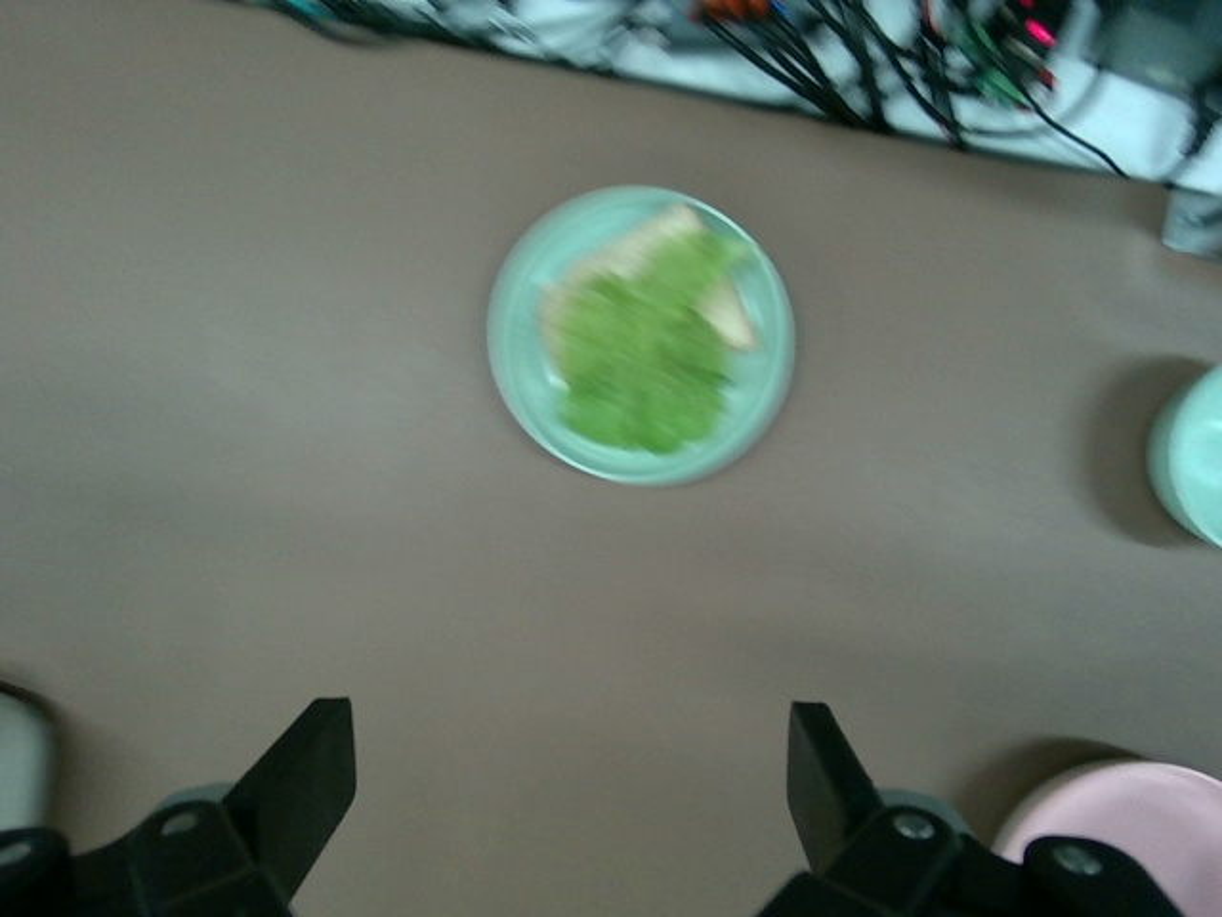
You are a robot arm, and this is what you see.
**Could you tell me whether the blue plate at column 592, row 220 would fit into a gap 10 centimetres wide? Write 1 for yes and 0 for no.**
0

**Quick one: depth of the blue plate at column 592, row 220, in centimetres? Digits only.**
50.7

